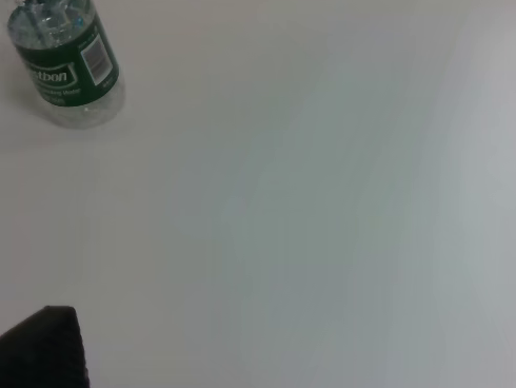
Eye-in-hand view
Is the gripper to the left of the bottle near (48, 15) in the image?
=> no
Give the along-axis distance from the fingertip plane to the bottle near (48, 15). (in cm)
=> about 31 cm
